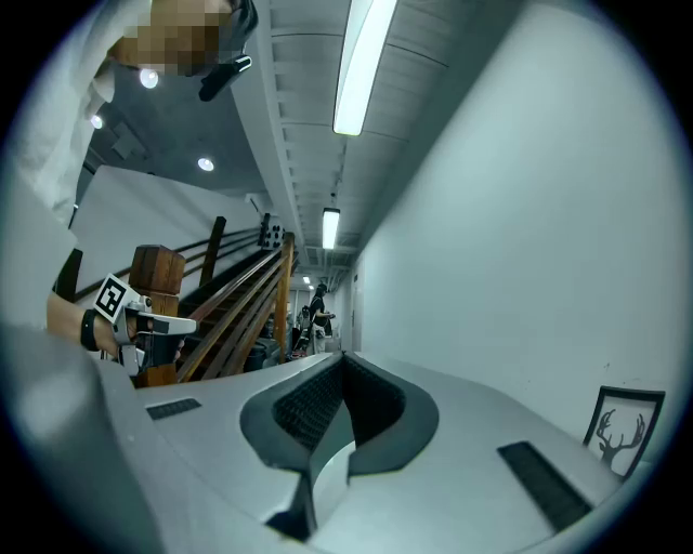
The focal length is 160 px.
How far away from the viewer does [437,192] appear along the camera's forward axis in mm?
852

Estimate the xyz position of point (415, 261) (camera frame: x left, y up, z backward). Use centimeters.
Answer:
(-49.0, 9.0, -111.1)

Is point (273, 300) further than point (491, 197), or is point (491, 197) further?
point (273, 300)

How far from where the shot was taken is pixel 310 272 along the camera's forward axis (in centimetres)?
413.8

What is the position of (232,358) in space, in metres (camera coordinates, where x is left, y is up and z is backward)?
(0.946, -0.704, -1.106)

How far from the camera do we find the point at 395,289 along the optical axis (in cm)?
140.4

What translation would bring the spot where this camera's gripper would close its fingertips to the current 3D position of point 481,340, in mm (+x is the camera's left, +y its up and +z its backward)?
(-550, -215, -416)

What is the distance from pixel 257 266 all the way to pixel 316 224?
1.634m

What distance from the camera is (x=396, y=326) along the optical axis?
130.5 centimetres

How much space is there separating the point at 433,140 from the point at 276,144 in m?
1.214

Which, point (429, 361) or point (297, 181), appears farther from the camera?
point (297, 181)

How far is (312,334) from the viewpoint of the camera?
9.282 feet

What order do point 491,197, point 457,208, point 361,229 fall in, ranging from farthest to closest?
point 361,229 > point 457,208 > point 491,197

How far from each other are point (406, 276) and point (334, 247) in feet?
5.736

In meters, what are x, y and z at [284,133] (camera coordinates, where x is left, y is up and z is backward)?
(0.557, 1.259, -1.146)

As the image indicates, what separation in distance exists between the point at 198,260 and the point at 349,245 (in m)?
2.738

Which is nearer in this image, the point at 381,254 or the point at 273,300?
the point at 381,254

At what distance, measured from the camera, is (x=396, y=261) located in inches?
55.77

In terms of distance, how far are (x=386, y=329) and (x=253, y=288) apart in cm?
128.4

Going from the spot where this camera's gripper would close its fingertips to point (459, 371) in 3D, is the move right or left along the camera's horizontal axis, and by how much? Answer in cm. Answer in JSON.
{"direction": "right", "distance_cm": 52.7}

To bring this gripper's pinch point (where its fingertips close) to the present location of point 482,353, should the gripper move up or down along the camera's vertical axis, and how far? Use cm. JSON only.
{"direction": "down", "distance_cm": 26.5}

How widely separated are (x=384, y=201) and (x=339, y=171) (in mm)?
624

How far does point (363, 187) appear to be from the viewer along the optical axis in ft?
6.075

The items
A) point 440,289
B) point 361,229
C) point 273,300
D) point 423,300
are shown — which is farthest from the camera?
point 361,229

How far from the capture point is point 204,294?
2009mm

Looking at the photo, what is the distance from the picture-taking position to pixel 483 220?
0.550 m

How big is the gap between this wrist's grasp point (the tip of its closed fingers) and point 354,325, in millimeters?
3009
